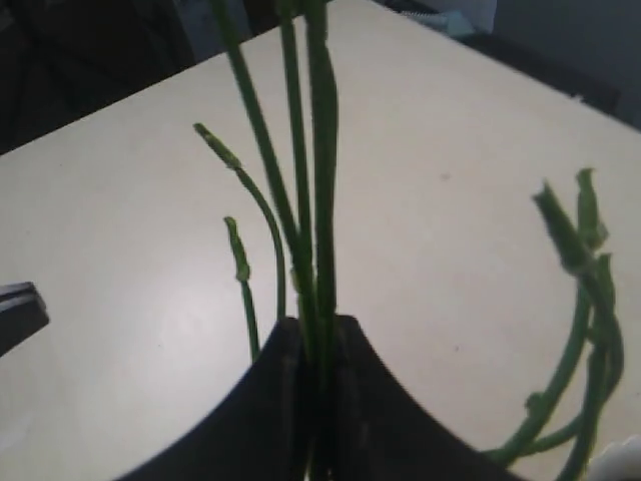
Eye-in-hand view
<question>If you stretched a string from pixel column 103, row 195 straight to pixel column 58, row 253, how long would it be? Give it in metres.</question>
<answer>about 0.08 metres</answer>
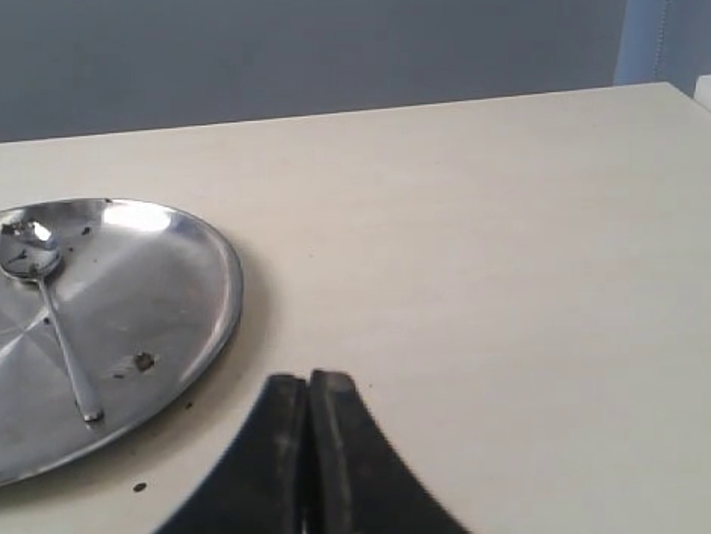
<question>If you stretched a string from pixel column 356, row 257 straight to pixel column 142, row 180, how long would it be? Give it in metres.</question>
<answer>about 0.21 metres</answer>
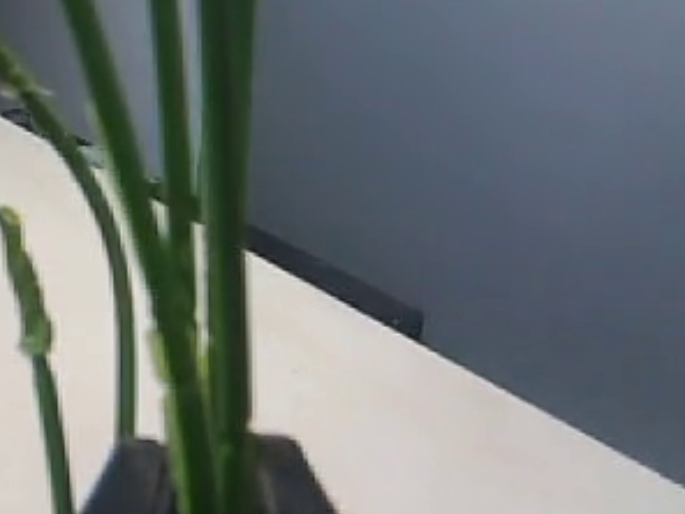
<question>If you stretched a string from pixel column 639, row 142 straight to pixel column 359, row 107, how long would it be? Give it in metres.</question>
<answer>about 0.24 metres</answer>
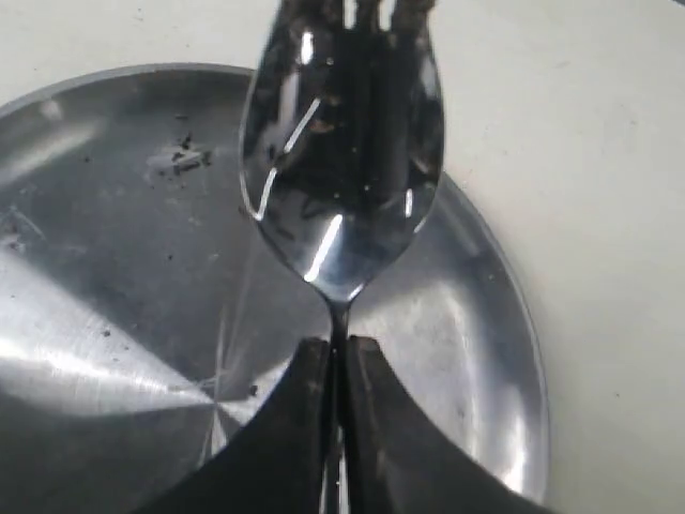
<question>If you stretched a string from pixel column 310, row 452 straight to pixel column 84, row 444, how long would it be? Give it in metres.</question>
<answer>about 0.14 metres</answer>
